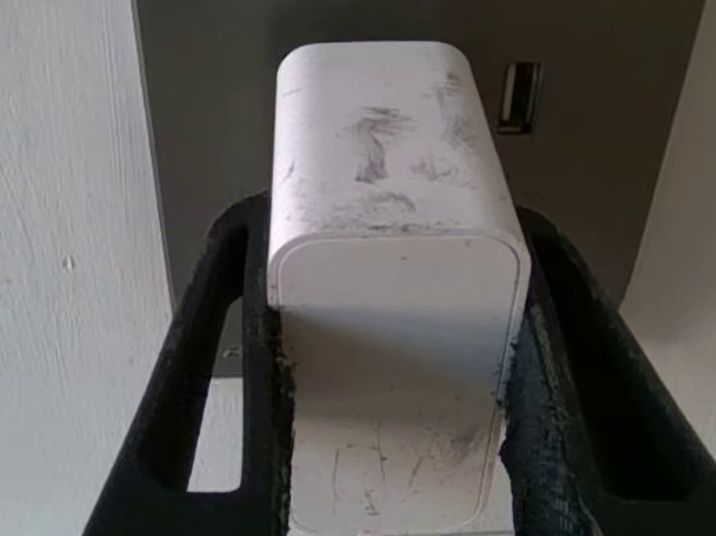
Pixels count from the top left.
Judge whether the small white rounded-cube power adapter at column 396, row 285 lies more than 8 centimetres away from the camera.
Yes
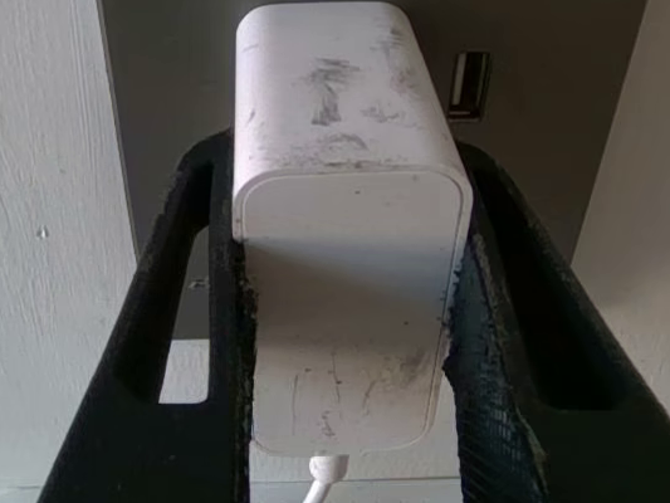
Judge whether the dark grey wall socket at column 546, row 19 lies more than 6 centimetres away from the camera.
Yes
